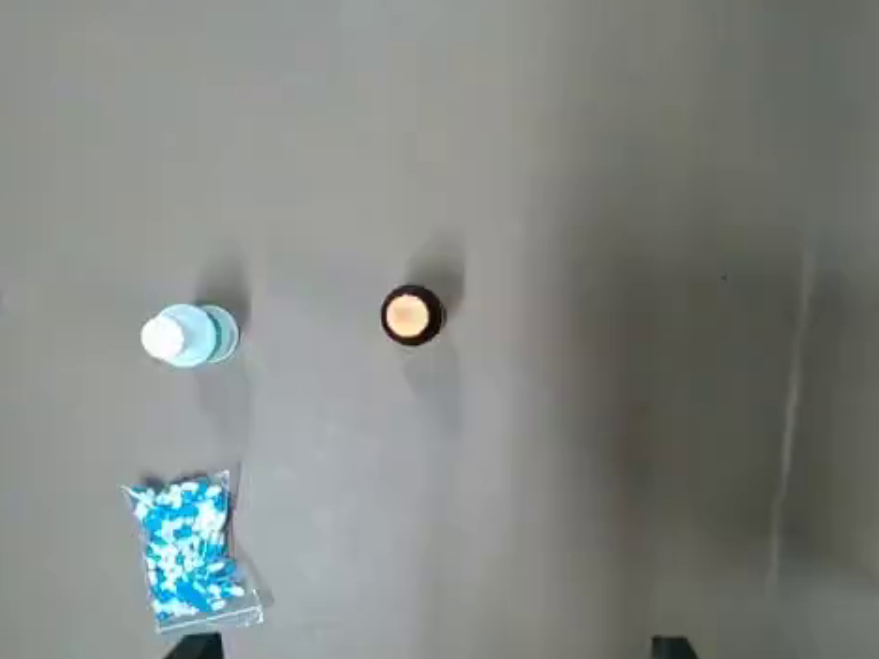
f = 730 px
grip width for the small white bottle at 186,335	4.5 cm
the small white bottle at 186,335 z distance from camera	51.0 cm
